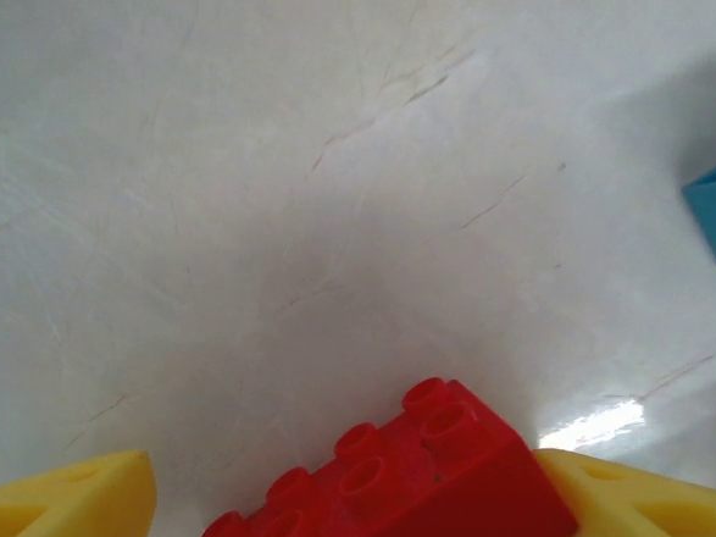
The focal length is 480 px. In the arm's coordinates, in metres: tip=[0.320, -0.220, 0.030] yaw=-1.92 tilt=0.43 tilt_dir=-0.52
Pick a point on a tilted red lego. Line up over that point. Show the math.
Tilted red lego: pixel (390, 500)
Spot straight below the gripper: (338, 475)
Offset right in the image ≈ 0.006 m
Offset up in the image ≈ 0.006 m (as if seen from straight overhead; perspective puts the point's pixel below the landing spot)
Image right, in the arm's axes = (cos(yaw), sin(yaw)) = (cos(-1.92), sin(-1.92)) = (-0.342, -0.940)
Image up, in the arm's axes = (-sin(yaw), cos(yaw)) = (0.940, -0.342)
Move = offset right · image right + offset up · image up = 0.006 · (-0.342, -0.940) + 0.006 · (0.940, -0.342) = (0.004, -0.008) m
Target = tip + move = (0.320, -0.220) + (0.004, -0.008) = (0.324, -0.228) m
Distance to move = √(0.004² + (-0.008)²) = 0.009 m
Lined up before the move (within 0.02 m)? 0.009 < 0.02, so yes
